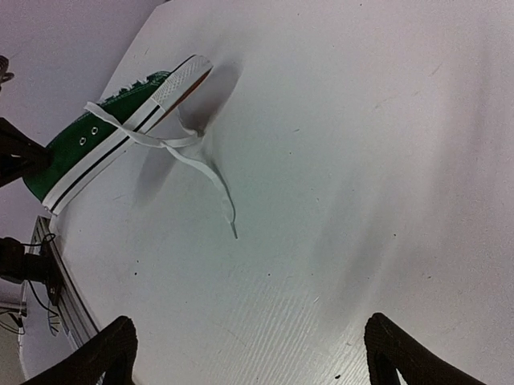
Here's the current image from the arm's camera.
How much higher or lower than the tool line is the shoe @ <88, 146>, as seen by the wrist camera, in metres? Positive means up.

+0.019

Relative to the hand, does the shoe @ <88, 146> fall on the left or right?

left

If I'm looking through this camera, how far away is the shoe @ <88, 146>, in metres?

0.252

